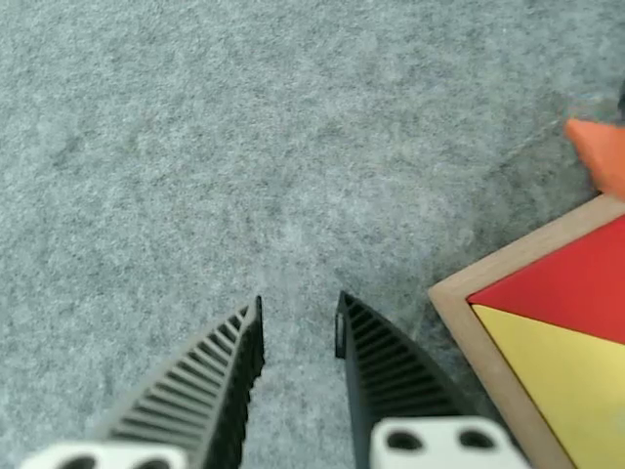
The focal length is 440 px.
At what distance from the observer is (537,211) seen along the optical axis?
162 mm

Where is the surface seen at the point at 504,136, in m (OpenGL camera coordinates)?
(0.074, 0.041, -0.171)

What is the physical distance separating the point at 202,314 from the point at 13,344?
9.3 cm

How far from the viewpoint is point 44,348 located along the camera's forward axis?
0.19 meters

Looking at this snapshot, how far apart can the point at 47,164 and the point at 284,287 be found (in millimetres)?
141

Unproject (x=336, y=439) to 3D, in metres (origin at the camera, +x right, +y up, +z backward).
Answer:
(0.008, -0.071, -0.159)

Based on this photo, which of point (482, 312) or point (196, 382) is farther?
point (482, 312)

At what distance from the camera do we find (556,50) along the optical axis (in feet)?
0.57

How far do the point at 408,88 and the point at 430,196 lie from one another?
49 mm

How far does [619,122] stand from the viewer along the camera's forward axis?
0.16 m

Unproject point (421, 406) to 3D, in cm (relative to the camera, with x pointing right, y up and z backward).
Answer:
(2.0, -3.1, -8.3)

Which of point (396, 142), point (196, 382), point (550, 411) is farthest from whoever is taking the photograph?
point (396, 142)

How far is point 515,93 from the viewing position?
17.4cm

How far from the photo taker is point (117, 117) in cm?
21.7

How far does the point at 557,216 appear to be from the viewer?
6.28 inches

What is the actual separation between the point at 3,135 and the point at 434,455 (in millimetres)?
259

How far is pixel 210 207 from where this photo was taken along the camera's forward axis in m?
0.19

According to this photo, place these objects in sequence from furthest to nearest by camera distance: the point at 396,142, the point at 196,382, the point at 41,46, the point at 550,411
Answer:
the point at 41,46, the point at 396,142, the point at 550,411, the point at 196,382

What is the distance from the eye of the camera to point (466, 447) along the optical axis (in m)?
0.07

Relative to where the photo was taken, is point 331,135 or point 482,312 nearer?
point 482,312

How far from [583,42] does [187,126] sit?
17.0 cm

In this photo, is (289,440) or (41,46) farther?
(41,46)

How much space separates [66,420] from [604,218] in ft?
0.73
